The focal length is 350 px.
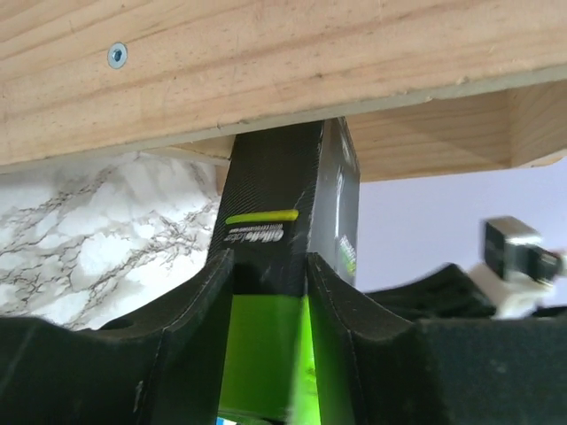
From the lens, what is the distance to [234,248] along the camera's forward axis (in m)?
0.152

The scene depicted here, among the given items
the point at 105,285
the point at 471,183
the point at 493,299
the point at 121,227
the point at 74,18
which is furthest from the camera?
the point at 471,183

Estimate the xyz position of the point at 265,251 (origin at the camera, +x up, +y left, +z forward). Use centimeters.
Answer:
(-1.4, 0.9, 14.6)

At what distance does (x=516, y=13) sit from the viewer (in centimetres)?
9.0

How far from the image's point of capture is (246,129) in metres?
0.123

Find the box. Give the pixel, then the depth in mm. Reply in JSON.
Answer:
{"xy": [283, 204], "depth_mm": 156}

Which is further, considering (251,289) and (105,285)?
(105,285)

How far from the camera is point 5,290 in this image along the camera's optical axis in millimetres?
276

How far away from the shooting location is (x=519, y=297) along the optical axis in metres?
0.251

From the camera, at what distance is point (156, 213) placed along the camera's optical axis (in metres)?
0.437

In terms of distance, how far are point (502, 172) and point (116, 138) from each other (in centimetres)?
64.4

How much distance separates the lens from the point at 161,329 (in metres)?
0.070

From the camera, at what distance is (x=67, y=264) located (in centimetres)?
32.5

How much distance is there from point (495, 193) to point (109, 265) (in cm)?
61.3

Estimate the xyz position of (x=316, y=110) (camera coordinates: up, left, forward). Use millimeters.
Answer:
(34, -10, 110)

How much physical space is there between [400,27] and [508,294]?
232 millimetres

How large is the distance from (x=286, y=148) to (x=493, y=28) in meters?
0.099

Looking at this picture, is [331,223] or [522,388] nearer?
[522,388]
